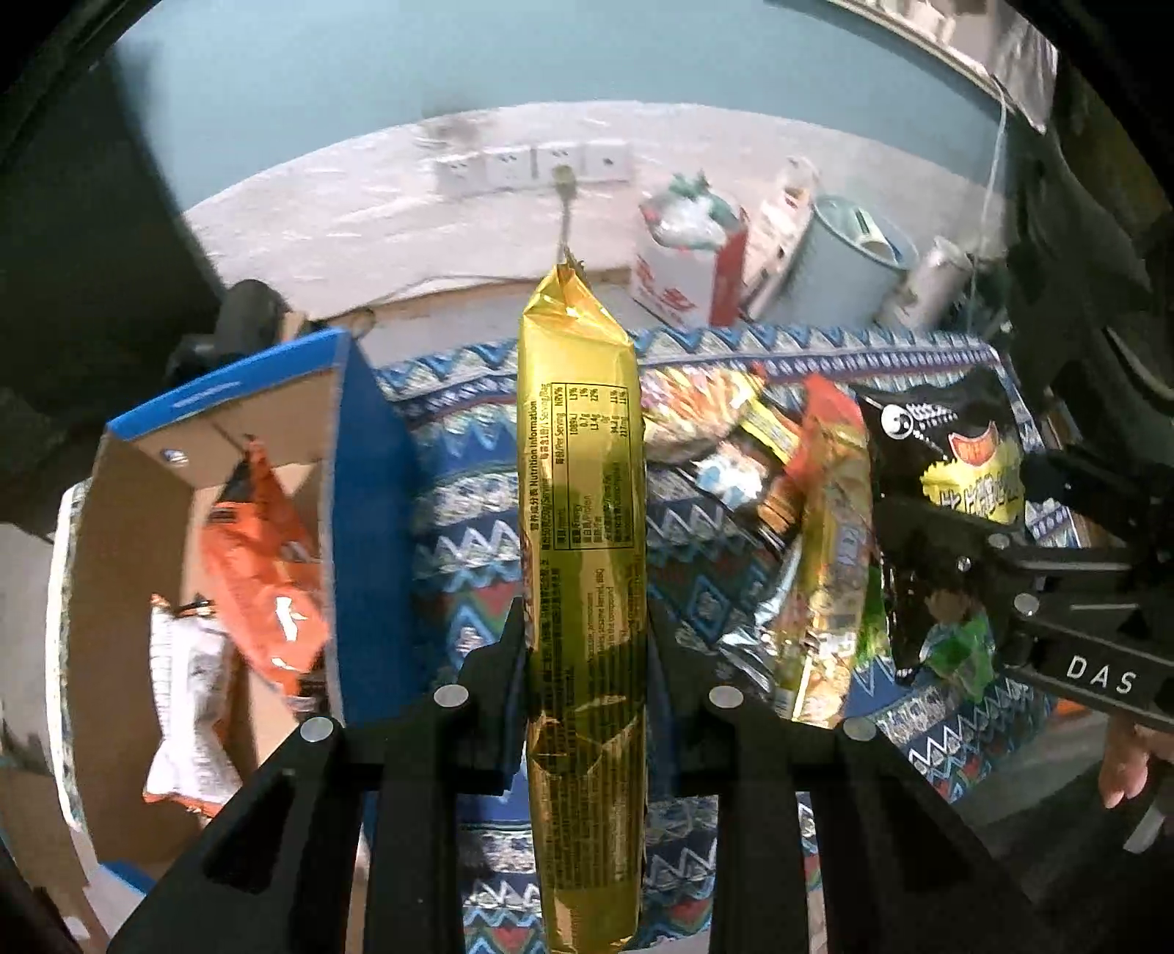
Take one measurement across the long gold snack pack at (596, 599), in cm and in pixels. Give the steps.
Physical size ≈ 2.8 cm
Opposite edges: (527, 601), (646, 598)
Size in pixels = √((646 − 527)² + (601 − 598)²) = 119 px
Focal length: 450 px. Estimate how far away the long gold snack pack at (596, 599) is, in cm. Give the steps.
Depth = focal length × physical size / size in pixels = 450 × 2.8 / 119 = 10.6 cm
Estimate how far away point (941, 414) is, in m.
0.104
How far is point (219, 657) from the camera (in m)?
0.207
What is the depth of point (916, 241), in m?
0.805
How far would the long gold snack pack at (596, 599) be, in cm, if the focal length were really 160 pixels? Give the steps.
Depth = focal length × physical size / size in pixels = 160 × 2.8 / 119 = 3.8 cm
